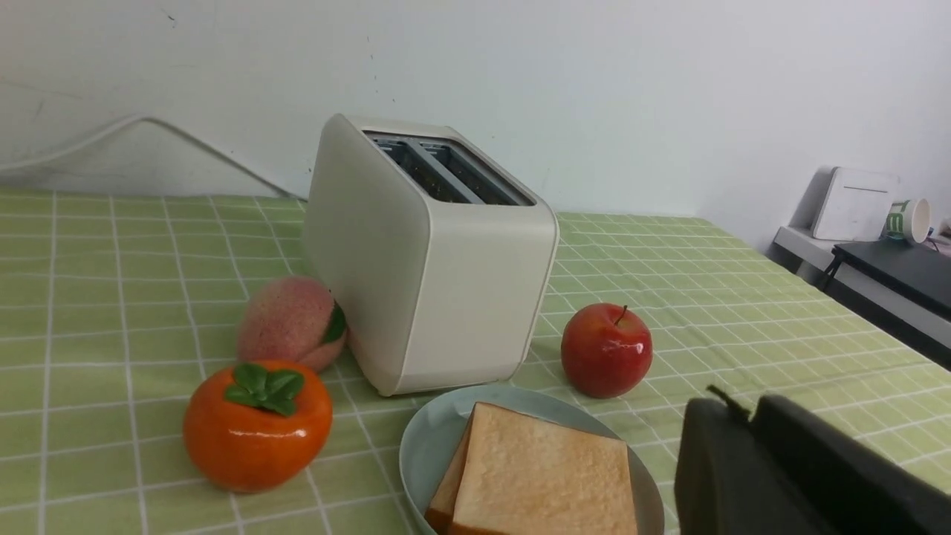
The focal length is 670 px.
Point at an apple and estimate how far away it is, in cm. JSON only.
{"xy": [605, 339], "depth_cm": 55.2}
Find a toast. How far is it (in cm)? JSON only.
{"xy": [546, 472], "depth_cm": 43.7}
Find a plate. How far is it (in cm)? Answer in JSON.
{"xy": [437, 424], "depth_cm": 49.4}
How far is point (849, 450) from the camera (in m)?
0.10
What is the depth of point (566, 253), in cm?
86.5
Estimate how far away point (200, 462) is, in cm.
38.1
